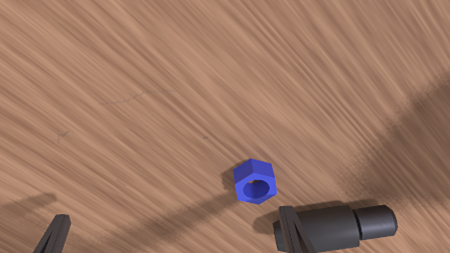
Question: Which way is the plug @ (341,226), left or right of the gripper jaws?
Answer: I'd say right.

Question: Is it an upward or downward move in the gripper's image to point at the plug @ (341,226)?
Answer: Camera frame says down.

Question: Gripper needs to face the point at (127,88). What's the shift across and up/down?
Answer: The move is 0.5 inches left and 1.5 inches up.

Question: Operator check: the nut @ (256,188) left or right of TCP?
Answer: Right, judging by the image.

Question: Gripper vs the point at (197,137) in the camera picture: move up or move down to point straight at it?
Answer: Up, in its own frame.

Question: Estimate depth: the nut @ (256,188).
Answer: I'd estimate 5.2 inches.

